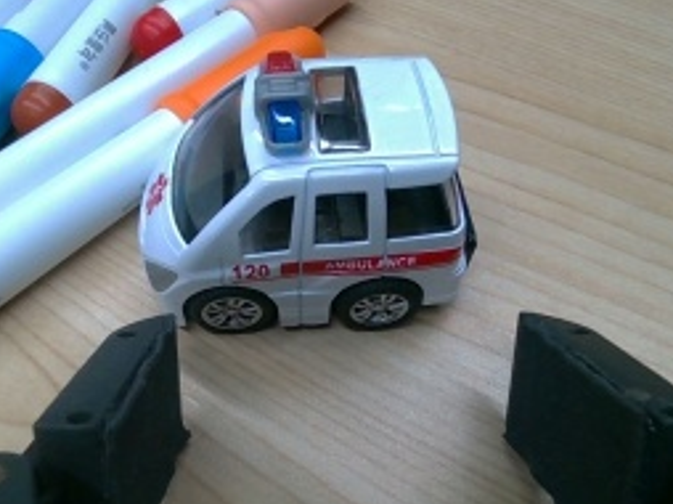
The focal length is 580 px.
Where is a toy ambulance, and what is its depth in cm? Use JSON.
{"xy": [306, 224], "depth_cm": 9.6}
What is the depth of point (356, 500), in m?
0.103
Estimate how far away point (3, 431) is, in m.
0.111
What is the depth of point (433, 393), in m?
0.113
